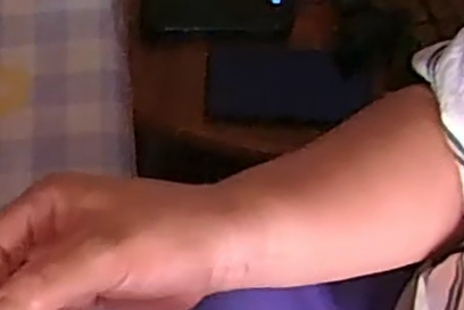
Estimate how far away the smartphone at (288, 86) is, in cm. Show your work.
Opposite edges: (205, 81), (371, 90)
True span parallel to the image plane ~ 16.9 cm
Span in pixels = sqrt((371 - 205)**2 + (90 - 81)**2) = 166 px
Focal length ~ 750 px
Distance = focal length * true span / span in pixels = 750 * 16.9 / 166 = 76.4 cm
